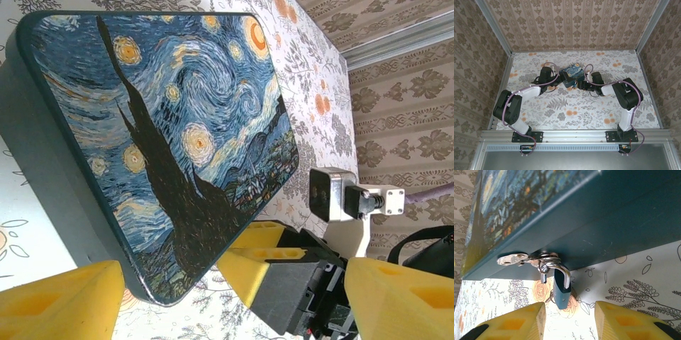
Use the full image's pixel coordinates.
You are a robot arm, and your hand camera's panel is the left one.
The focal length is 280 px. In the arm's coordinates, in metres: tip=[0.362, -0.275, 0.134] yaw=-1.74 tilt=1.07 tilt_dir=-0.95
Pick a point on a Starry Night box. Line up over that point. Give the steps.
Starry Night box: at (177, 127)
Where the gripper would land: (160, 263)
Error right in the image ~ 0.007 m
Error up in the image ~ 0.064 m
Image right, in the arm's axes = (cos(yaw), sin(yaw)) = (cos(-1.74), sin(-1.74)) = (-0.168, -0.986)
Image up, in the arm's axes = (-sin(yaw), cos(yaw)) = (0.986, -0.168)
Move = error right * image right + error up * image up = 0.007 * (-0.168, -0.986) + 0.064 * (0.986, -0.168) = (0.062, -0.018) m
Goal = tip + move = (0.362, -0.275) + (0.062, -0.018) = (0.424, -0.293) m
Distance to move = sqrt(0.062**2 + (-0.018)**2) = 0.065 m
Lined up already (within 0.02 m)? 0.065 >= 0.02, so no
